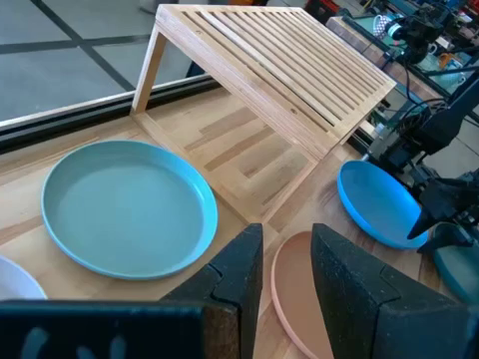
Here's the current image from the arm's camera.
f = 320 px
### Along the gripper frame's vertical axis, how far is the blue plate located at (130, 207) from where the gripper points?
Down by 9.9cm

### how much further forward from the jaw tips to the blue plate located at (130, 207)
24.3cm

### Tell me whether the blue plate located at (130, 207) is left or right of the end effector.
Left

